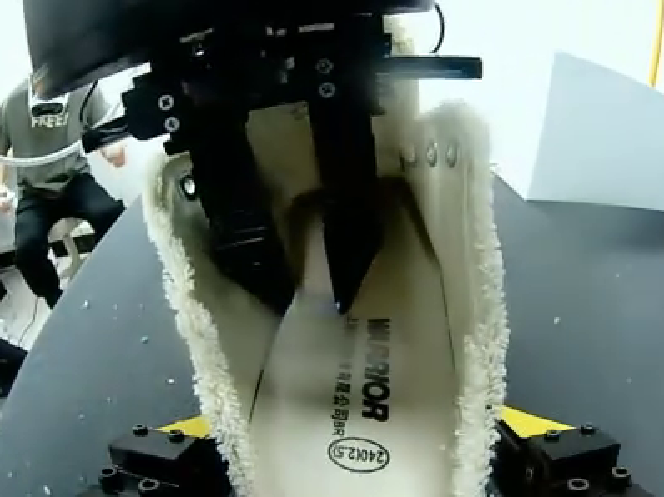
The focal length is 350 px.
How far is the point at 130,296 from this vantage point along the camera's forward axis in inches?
7.64

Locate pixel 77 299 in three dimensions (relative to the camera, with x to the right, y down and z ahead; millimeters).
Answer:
(-176, 29, 194)

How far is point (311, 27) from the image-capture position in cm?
8.1

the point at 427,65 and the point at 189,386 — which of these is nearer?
the point at 427,65

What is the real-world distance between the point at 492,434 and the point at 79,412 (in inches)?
6.86

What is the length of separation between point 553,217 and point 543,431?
240mm

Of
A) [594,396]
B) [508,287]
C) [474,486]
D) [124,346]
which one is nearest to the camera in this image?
[474,486]

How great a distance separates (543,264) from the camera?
20.4 centimetres

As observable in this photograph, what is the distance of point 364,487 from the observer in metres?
0.078

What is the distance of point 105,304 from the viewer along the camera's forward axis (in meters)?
0.188

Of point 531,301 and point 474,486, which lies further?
point 531,301

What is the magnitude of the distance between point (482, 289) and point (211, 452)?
0.082 metres

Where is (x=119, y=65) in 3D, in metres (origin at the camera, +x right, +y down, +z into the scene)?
(-0.058, -0.050, 0.072)

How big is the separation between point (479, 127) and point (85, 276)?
0.263 meters

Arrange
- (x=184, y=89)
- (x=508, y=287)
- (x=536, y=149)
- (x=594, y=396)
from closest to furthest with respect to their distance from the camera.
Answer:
(x=184, y=89) → (x=594, y=396) → (x=508, y=287) → (x=536, y=149)

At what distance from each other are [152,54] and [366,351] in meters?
0.118

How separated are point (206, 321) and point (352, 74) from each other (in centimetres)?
8.4

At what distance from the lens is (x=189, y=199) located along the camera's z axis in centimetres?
12.0

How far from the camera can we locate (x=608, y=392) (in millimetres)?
117

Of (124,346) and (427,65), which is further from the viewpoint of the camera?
(124,346)

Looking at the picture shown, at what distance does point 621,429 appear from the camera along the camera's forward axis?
100 millimetres

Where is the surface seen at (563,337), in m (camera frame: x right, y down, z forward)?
(0.120, 0.044, 0.150)

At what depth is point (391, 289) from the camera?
14.6cm
